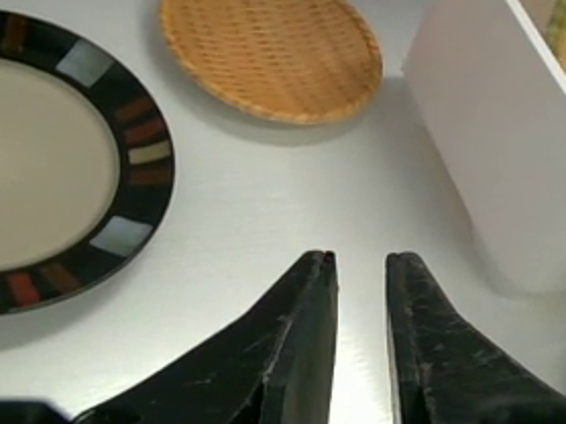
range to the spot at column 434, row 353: 9 cm.
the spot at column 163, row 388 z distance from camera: 9 cm.
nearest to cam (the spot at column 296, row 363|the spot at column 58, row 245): The spot at column 296, row 363.
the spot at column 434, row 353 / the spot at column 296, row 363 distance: 2 cm.
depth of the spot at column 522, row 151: 49 cm.
